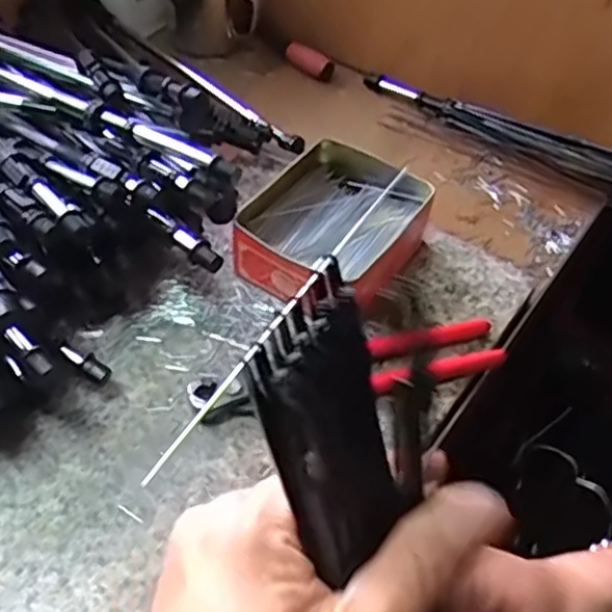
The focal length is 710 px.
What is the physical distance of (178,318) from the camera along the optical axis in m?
0.470

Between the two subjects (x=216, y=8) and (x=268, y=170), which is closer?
(x=268, y=170)

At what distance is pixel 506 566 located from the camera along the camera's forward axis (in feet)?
0.790

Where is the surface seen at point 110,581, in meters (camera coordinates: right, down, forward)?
(-0.099, 0.140, 0.359)

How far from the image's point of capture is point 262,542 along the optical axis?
0.179m

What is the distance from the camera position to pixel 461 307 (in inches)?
19.34

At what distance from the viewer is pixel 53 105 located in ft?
1.577

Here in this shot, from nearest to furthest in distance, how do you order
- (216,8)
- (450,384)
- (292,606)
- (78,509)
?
(292,606) → (78,509) → (450,384) → (216,8)

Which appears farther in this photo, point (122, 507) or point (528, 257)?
point (528, 257)

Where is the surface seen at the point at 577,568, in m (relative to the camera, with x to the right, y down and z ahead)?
(0.107, 0.103, 0.280)

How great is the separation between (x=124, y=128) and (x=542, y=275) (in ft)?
1.074

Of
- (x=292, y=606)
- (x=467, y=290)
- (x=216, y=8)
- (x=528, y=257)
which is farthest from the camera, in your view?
(x=216, y=8)

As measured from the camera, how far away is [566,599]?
0.816 ft

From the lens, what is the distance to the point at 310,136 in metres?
0.679

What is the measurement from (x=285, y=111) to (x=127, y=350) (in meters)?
0.345

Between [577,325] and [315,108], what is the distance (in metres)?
0.887

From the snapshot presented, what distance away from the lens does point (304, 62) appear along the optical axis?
0.706 metres

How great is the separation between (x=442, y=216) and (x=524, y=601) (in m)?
0.398

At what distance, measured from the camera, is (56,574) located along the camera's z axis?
14.17 inches

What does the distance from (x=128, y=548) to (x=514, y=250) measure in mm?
370

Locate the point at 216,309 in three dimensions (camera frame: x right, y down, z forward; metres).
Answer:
(-0.060, 0.002, 0.477)

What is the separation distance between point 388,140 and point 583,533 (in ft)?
2.240
